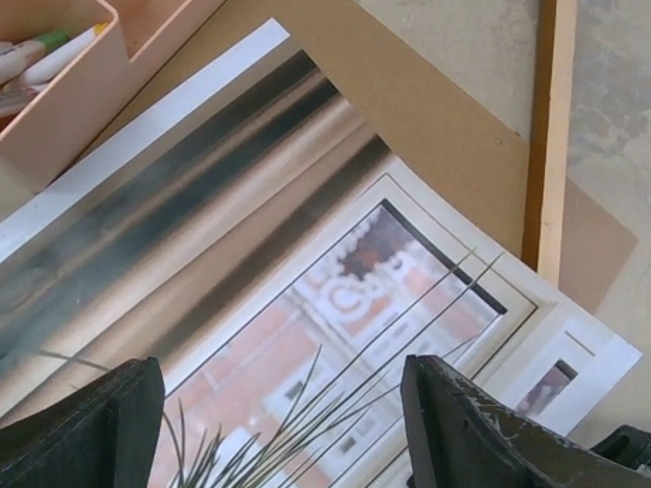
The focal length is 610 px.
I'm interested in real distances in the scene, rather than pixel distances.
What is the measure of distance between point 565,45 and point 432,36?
0.085 meters

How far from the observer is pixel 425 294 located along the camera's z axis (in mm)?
368

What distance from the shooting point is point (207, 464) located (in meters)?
0.327

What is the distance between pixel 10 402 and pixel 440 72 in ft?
1.048

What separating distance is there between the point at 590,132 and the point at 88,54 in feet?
1.049

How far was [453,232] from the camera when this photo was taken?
379mm

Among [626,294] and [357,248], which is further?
[626,294]

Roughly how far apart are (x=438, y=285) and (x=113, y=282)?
189 mm

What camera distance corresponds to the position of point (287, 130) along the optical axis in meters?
0.369

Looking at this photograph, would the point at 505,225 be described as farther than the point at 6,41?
Yes

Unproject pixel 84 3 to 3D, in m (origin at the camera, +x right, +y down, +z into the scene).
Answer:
(-0.112, -0.111, 0.283)

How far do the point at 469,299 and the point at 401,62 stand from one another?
15.5cm

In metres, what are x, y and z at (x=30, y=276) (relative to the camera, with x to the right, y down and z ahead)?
(-0.160, 0.018, 0.326)

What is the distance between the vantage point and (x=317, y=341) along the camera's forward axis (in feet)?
1.151

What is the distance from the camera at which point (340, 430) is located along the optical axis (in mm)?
345

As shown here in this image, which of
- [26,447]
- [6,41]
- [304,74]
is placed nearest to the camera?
[26,447]

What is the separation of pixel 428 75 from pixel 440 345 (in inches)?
6.75

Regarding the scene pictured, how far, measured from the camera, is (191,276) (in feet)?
1.126

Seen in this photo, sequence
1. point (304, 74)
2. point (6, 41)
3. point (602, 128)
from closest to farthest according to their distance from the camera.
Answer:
point (6, 41)
point (304, 74)
point (602, 128)

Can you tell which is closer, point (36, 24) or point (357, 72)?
point (36, 24)

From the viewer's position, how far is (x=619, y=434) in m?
0.254

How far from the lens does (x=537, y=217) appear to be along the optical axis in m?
0.377

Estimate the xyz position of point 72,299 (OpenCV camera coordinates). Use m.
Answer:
(-0.138, 0.030, 0.328)
